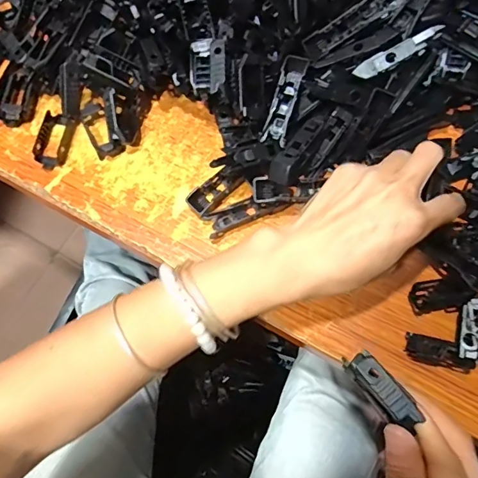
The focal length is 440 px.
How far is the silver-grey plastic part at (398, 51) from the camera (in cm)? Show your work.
Edges: (352, 73), (445, 26)
Actual size ~ 7.6 cm
Size in pixels = sqrt((445 - 352)**2 + (73 - 26)**2) = 104 px
Depth = focal length * actual size / size in pixels = 440 * 7.6 / 104 = 32.2 cm
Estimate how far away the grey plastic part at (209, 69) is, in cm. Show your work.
Edges: (210, 38), (210, 94)
Actual size ~ 4.3 cm
Size in pixels = 94 - 38 = 56 px
Depth = focal length * actual size / size in pixels = 440 * 4.3 / 56 = 33.8 cm
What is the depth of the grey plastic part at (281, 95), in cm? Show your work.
Edges: (298, 56), (272, 140)
Actual size ~ 6.7 cm
Size in pixels = sqrt((298 - 272)**2 + (140 - 56)**2) = 88 px
Depth = focal length * actual size / size in pixels = 440 * 6.7 / 88 = 33.5 cm
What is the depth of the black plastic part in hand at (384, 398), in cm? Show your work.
Edges: (354, 357), (415, 432)
Actual size ~ 5.2 cm
Size in pixels = sqrt((415 - 354)**2 + (432 - 357)**2) = 97 px
Depth = focal length * actual size / size in pixels = 440 * 5.2 / 97 = 23.6 cm
